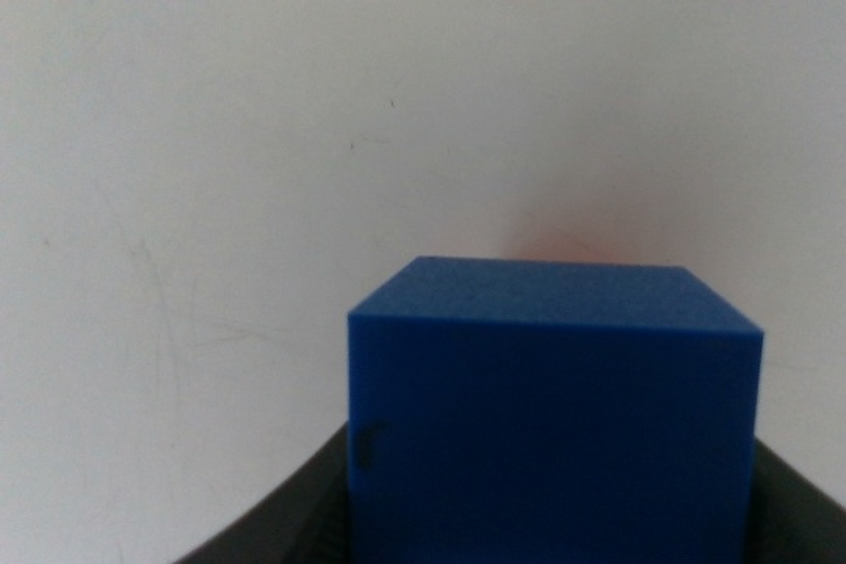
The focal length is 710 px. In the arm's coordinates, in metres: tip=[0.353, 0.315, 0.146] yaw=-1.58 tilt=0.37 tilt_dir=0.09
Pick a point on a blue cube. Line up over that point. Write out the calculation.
Blue cube: pixel (550, 411)
Spot straight below the gripper: (533, 476)
Offset right in the picture ~ 0.003 m
Offset up in the picture ~ 0.014 m
Picture right, in the arm's axes = (cos(yaw), sin(yaw)) = (cos(-1.58), sin(-1.58)) = (-0.009, -1.000)
Picture up, in the arm's axes = (-sin(yaw), cos(yaw)) = (1.000, -0.009)
Move = offset right * picture right + offset up * picture up = 0.003 * (-0.009, -1.000) + 0.014 * (1.000, -0.009) = (0.014, -0.003) m
Target = tip + move = (0.353, 0.315) + (0.014, -0.003) = (0.367, 0.312) m
Length of the move = sqrt(0.014**2 + (-0.003)**2) = 0.014 m
Lined up before moving (within 0.02 m)? 0.014 < 0.02, so yes
